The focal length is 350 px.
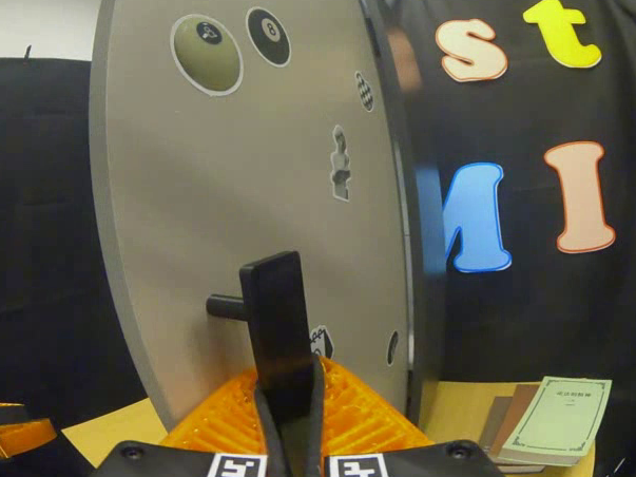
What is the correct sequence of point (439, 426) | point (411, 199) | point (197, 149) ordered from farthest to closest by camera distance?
point (439, 426), point (411, 199), point (197, 149)

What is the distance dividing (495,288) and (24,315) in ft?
4.492

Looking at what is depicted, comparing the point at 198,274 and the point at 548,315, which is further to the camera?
the point at 548,315

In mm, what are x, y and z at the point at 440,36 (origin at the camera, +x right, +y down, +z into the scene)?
(373, -659, 775)

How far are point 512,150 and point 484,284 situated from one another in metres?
0.415

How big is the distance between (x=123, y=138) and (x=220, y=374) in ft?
0.358

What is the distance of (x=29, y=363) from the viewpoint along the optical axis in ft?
2.292

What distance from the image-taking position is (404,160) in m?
0.387

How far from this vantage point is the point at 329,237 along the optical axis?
22.7 cm

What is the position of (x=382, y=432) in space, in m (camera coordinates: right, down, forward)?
(0.020, 0.066, 0.084)

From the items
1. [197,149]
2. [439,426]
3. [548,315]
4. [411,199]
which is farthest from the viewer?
[548,315]

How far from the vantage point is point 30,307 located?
71.0 centimetres

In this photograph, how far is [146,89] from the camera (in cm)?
10.0

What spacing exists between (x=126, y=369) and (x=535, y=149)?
4.349ft

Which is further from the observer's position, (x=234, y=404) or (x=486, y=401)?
(x=486, y=401)

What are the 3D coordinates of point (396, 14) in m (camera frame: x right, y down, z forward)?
(0.259, -0.777, 0.808)

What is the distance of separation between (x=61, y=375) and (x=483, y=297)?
127.0 cm

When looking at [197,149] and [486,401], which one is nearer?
[197,149]

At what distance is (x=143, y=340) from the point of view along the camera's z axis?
9.8cm

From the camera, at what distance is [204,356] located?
11.9 cm

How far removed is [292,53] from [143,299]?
195 millimetres

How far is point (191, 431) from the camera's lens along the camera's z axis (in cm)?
8.6

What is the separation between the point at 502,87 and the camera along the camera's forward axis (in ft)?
2.441
